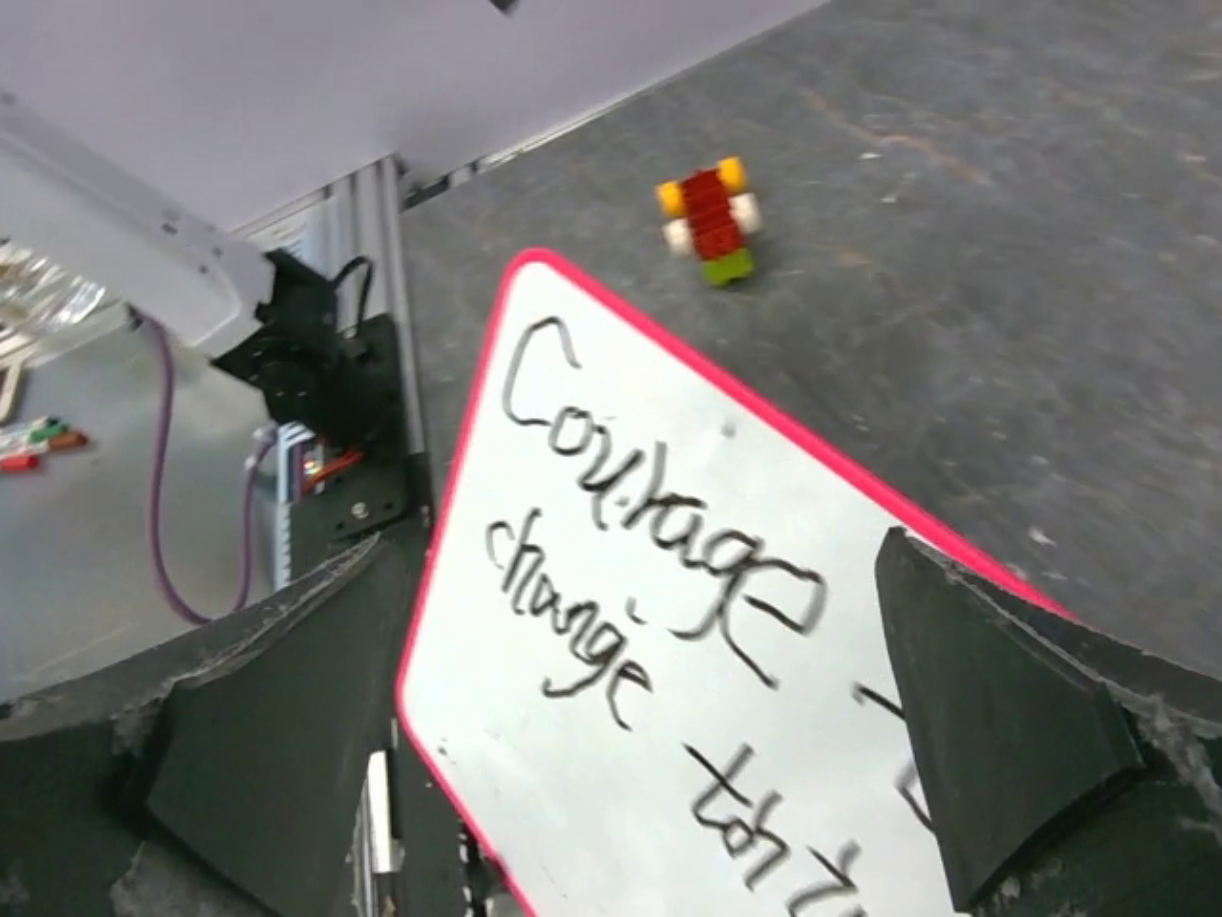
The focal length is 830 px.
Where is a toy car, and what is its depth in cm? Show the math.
Position in the image: (707, 201)
Endpoints: (666, 242), (756, 210)
Apparent span = sqrt((756 - 666)**2 + (242 - 210)**2) = 96 px
True span ~ 6.4 cm
Depth = focal length * true span / apparent span = 830 * 6.4 / 96 = 55.3 cm
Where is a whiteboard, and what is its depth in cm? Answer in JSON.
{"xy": [646, 688], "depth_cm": 33.4}
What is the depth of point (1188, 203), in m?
0.502
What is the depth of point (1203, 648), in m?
0.392
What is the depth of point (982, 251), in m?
0.536
